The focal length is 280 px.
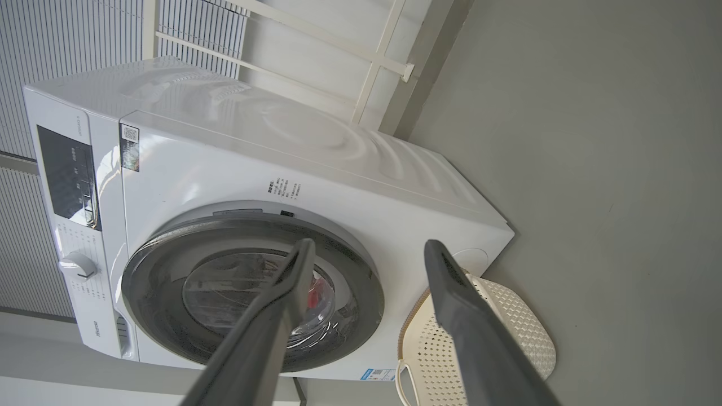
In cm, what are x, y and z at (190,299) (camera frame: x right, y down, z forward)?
(-32.9, 19.1, 53.7)

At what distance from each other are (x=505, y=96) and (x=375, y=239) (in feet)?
1.714

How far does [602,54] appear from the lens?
0.476 metres

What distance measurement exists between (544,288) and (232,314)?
621 millimetres

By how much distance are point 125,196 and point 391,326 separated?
1.904 ft

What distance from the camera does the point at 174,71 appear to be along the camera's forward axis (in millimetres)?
590

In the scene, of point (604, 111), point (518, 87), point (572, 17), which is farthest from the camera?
point (518, 87)

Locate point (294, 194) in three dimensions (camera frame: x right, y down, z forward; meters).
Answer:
(-0.101, -0.011, 0.435)

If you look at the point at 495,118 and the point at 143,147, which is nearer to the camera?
the point at 143,147

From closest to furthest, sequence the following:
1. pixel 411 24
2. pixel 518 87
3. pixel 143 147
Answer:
pixel 143 147 < pixel 518 87 < pixel 411 24

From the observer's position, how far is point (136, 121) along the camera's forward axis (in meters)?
0.362

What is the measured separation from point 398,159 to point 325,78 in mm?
697

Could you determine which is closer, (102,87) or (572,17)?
(102,87)

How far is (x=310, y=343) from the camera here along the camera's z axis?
0.623 meters

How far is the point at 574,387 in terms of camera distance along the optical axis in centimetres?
40.4

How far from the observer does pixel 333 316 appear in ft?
1.934

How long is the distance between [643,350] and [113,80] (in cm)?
87.2

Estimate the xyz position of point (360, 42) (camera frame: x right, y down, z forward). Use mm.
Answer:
(9, -642, 1107)

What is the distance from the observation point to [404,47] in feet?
3.800

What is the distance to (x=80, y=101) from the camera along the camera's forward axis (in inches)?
13.84

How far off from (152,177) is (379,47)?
0.951 m

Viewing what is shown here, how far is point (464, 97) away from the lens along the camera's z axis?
0.877 m
